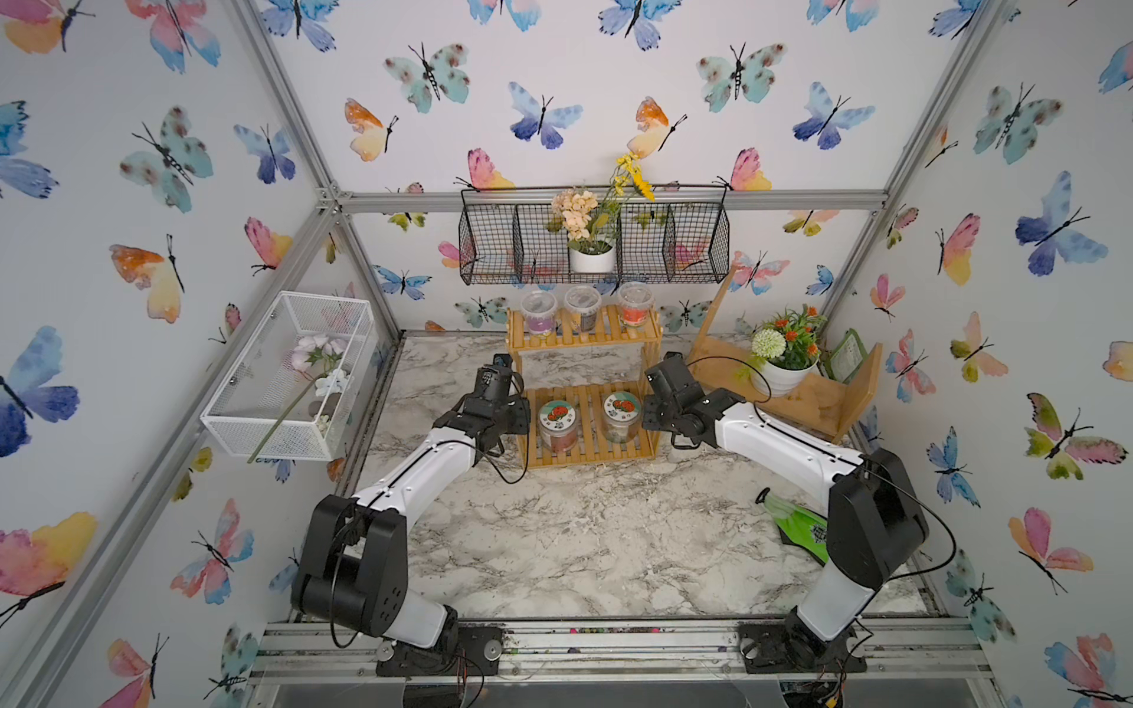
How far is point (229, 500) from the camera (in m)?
0.713
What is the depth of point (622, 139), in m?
0.887
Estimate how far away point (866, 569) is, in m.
0.473
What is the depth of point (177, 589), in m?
0.616
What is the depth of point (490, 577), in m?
0.835
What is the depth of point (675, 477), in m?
0.965
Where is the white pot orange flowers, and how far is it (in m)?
(785, 354), 0.914 m
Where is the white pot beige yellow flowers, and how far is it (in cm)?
(589, 218), 83.8 cm
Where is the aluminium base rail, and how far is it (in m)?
(895, 649), 0.764 m
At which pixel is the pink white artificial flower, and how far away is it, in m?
(313, 355), 0.752 m
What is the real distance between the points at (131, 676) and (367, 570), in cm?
40.6
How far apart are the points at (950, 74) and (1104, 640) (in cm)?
88.9
